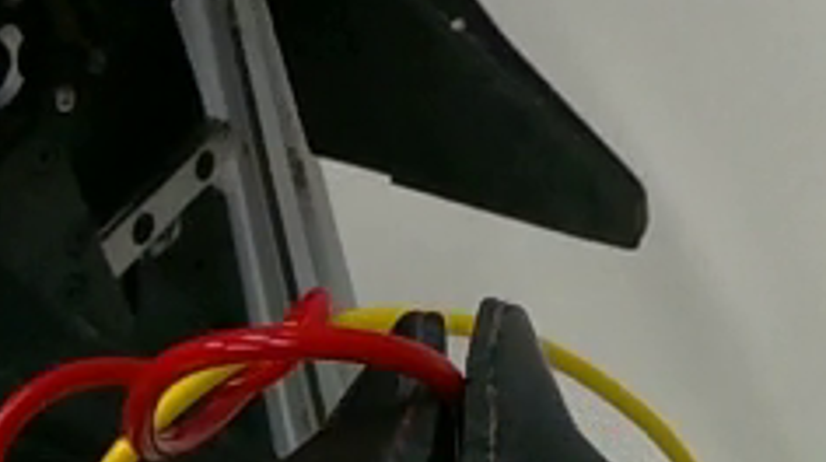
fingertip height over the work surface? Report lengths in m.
The drop is 0.297m.
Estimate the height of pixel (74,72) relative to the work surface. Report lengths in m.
It's 0.285m up.
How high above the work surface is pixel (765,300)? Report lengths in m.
It's 0.000m up.
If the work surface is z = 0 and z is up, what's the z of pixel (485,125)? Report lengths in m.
Its height is 0.233m.
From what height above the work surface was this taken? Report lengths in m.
The camera is at 0.408m.
